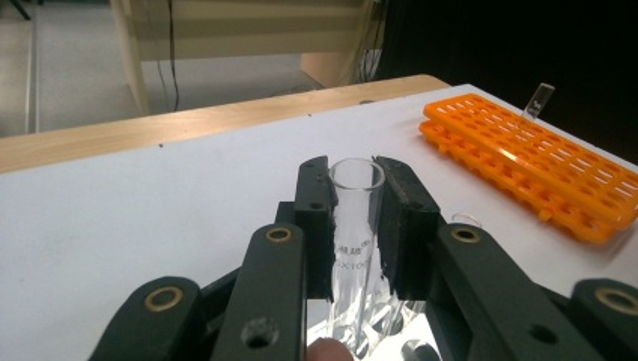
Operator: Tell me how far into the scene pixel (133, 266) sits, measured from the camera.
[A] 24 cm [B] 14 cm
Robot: A
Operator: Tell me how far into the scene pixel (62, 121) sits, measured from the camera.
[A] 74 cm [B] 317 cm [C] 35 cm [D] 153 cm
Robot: D
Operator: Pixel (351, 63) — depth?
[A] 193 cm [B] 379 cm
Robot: A
